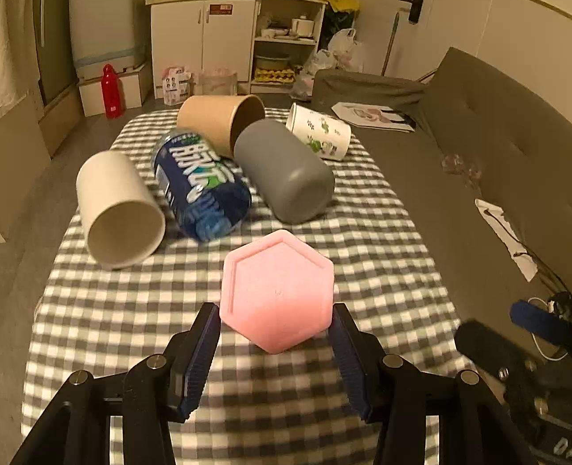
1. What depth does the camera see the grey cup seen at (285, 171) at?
approx. 23.6 cm
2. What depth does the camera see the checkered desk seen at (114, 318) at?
approx. 17.7 cm
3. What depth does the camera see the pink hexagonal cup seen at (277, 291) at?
approx. 10.9 cm
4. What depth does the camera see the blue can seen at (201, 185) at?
approx. 19.7 cm
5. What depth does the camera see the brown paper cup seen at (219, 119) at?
approx. 27.8 cm
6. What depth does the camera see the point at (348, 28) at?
approx. 164.2 cm
